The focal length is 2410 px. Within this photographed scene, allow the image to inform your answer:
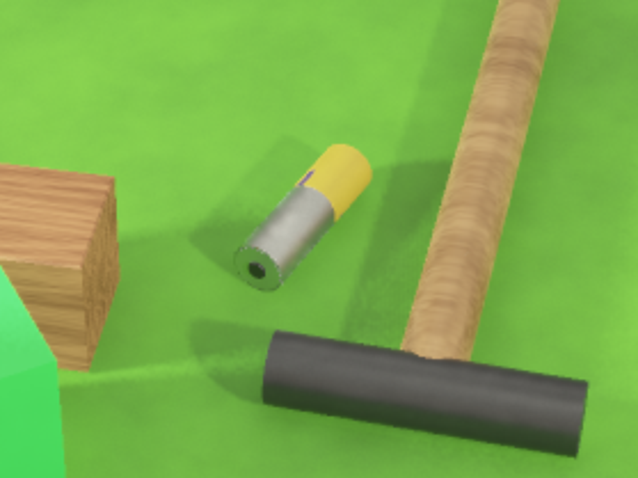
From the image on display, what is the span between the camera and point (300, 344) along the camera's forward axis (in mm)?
843

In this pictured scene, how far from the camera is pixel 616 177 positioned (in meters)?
0.956

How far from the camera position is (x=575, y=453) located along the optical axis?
830 millimetres

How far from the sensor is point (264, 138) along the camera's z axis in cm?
97.2
